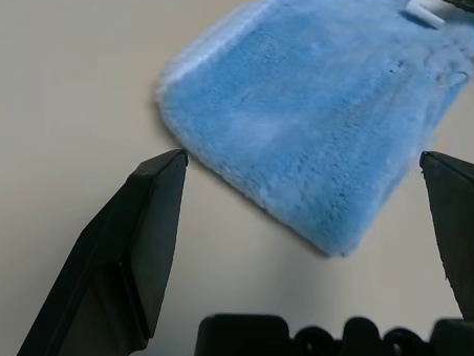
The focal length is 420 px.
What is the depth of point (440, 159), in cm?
10.9
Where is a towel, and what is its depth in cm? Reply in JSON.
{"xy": [310, 98], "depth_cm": 20.7}
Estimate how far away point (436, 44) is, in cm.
23.7
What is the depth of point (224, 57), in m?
0.21
